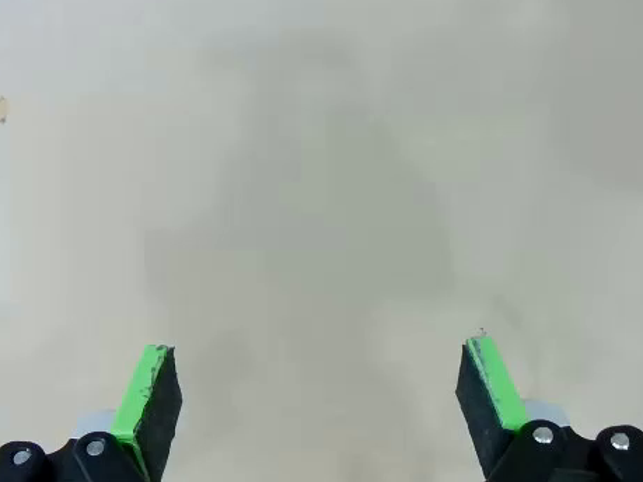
measured depth of the point at (x=580, y=423) = 238 mm
the point at (x=142, y=257) depth value = 269 mm
measured depth of the point at (x=394, y=268) = 255 mm
